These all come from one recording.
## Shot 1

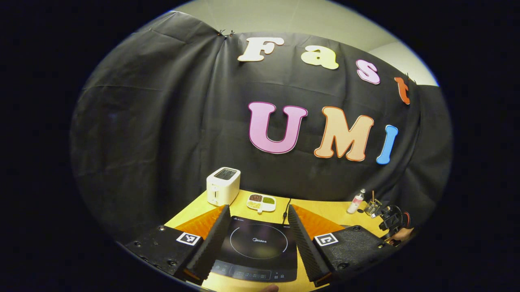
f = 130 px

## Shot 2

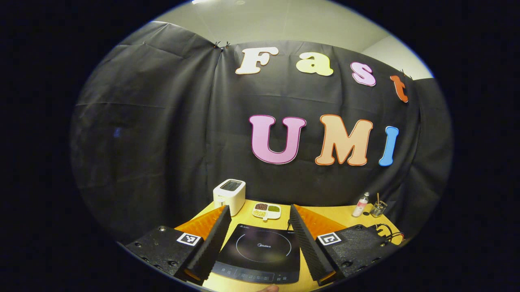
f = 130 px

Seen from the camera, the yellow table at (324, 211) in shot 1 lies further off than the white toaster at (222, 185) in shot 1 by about eight centimetres.
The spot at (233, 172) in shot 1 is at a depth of sixty-eight centimetres.
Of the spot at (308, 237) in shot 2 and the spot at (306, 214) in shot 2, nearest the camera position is the spot at (308, 237) in shot 2.
